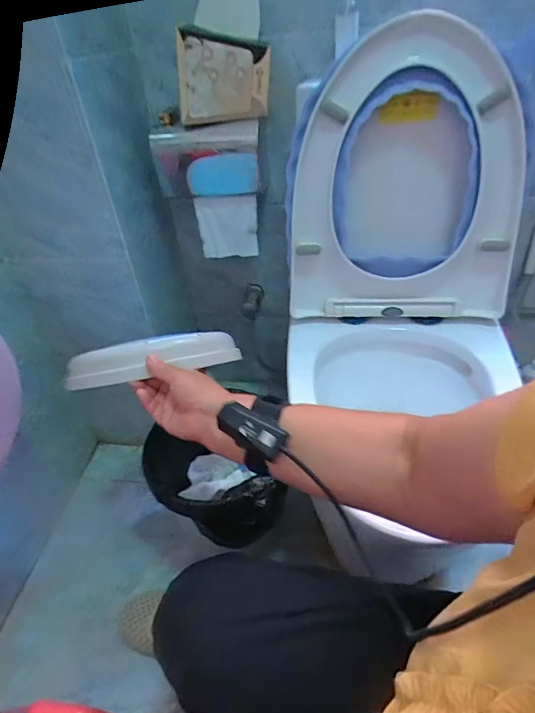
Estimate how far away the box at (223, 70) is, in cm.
75.0
